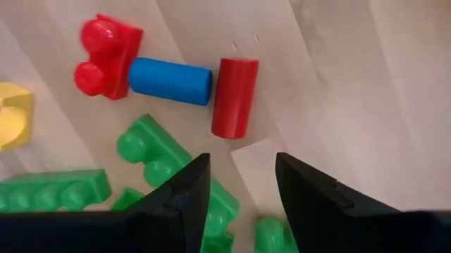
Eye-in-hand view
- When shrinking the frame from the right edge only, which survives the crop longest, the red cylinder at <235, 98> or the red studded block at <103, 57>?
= the red studded block
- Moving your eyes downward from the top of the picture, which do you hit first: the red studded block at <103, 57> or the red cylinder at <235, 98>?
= the red studded block
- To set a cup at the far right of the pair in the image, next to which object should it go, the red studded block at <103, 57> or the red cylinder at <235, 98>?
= the red cylinder
